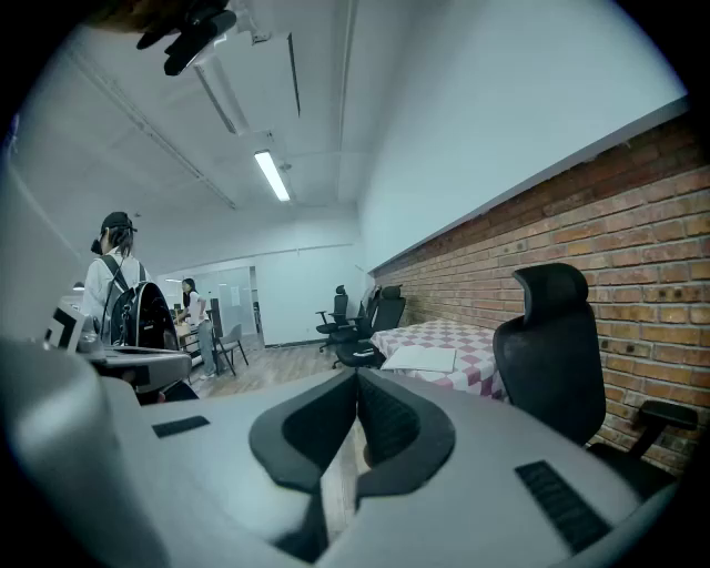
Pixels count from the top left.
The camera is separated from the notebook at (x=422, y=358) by 68 cm.
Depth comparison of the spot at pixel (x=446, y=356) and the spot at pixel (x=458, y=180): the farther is the spot at pixel (x=458, y=180).
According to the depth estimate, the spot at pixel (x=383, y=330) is 179 cm from the camera.
